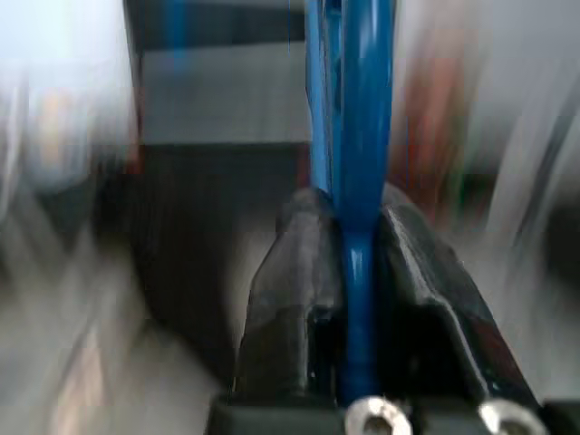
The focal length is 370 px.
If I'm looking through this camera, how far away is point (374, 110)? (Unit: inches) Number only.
2.5
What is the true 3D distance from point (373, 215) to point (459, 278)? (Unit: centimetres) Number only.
1.9
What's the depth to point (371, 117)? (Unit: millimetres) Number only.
63
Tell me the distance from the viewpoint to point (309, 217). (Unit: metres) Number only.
0.074
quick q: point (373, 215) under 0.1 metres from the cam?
Yes
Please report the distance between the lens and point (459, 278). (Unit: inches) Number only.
2.5
